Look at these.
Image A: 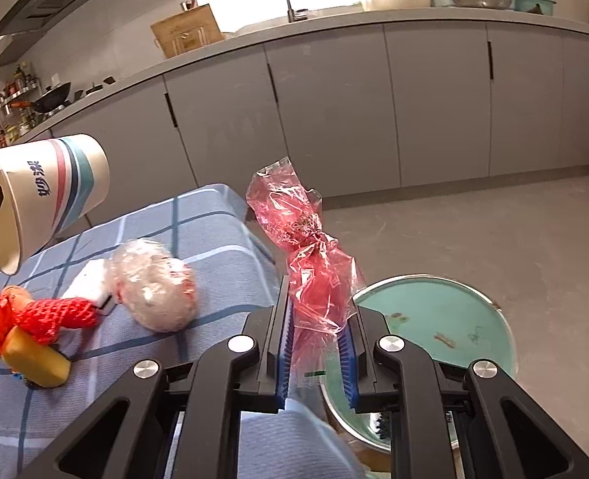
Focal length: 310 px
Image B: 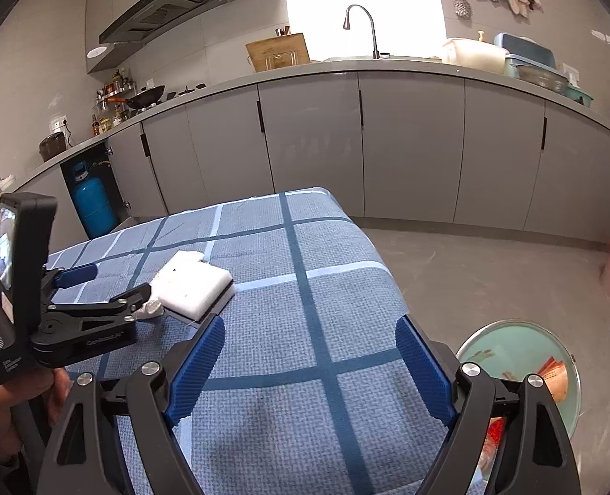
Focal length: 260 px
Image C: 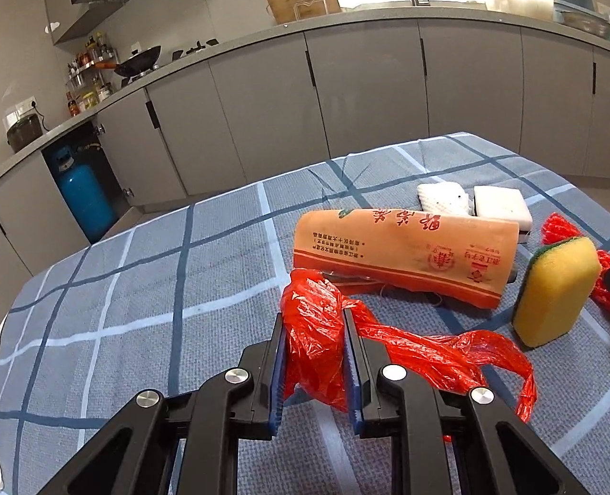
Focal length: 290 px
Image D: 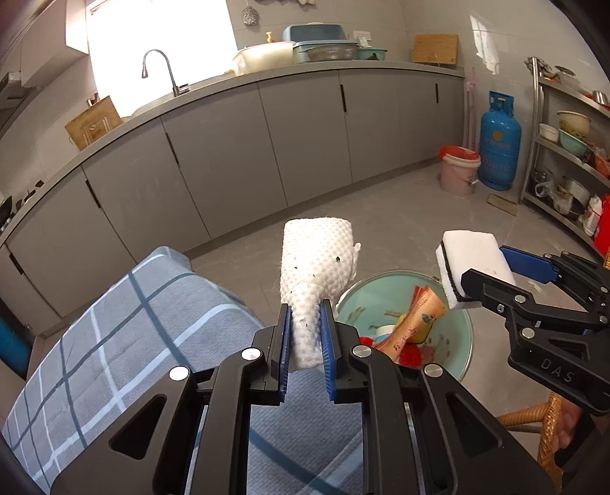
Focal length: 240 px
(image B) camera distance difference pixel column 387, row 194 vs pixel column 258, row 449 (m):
0.95
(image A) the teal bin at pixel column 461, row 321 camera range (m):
0.36
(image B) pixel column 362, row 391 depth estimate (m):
0.14
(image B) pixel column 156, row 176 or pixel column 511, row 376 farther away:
pixel column 156, row 176
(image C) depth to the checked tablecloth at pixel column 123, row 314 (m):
0.26
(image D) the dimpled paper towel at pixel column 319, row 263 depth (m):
0.14
